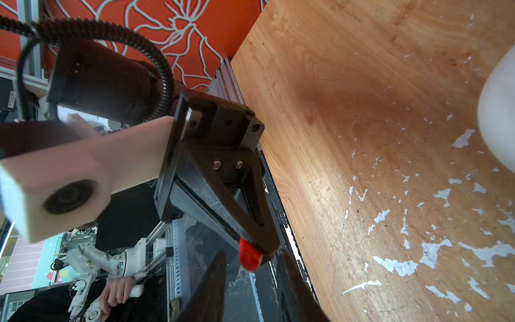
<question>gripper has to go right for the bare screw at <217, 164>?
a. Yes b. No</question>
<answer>b.</answer>
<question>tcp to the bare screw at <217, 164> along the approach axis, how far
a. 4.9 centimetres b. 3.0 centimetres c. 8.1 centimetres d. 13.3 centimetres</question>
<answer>a.</answer>
